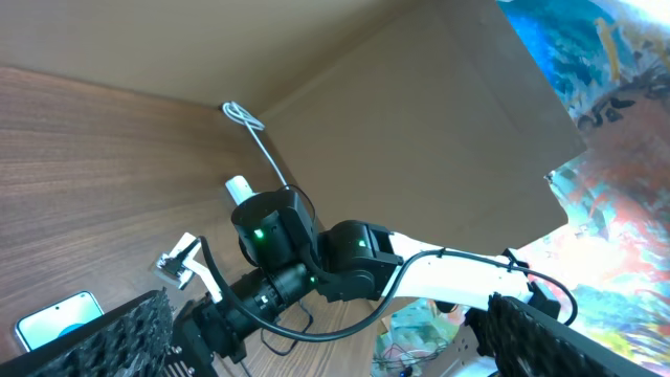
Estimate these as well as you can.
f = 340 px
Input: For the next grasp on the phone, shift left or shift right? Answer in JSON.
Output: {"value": "left"}
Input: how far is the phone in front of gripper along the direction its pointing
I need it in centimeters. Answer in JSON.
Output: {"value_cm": 16.8}
